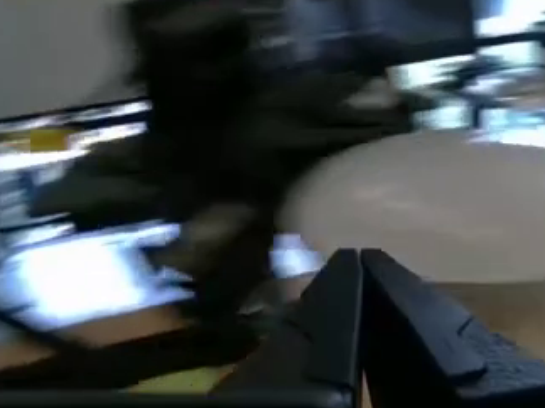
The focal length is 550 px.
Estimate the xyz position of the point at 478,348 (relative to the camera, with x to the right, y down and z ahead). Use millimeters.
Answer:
(25, 17, 65)

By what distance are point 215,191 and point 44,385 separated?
0.502 meters

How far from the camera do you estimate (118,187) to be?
1.055m

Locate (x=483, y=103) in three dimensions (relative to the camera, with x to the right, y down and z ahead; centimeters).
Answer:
(83.1, -39.4, 209.4)

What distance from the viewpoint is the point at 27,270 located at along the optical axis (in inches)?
119.59

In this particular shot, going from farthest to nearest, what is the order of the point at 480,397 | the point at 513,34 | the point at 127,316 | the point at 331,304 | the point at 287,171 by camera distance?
the point at 513,34 > the point at 127,316 > the point at 287,171 > the point at 331,304 > the point at 480,397

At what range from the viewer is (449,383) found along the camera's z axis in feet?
0.191

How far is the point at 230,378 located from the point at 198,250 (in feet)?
0.558

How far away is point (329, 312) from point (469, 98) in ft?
7.500

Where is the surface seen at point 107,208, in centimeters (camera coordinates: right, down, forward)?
(-28.7, 0.6, 98.4)

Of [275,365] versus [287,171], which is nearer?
[275,365]

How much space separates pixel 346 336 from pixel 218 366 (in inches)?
23.69

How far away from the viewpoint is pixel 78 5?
2570 millimetres

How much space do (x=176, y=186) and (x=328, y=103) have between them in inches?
3.24

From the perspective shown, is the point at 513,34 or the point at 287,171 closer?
the point at 287,171

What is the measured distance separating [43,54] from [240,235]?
8.843 ft

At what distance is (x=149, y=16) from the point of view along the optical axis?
0.935ft

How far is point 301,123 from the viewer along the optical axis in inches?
9.49

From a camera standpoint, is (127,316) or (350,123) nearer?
(350,123)

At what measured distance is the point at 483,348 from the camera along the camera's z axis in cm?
6.5

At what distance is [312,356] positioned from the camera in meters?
0.065

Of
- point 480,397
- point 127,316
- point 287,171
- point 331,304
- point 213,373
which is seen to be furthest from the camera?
point 127,316

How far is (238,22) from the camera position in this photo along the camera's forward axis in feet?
0.834
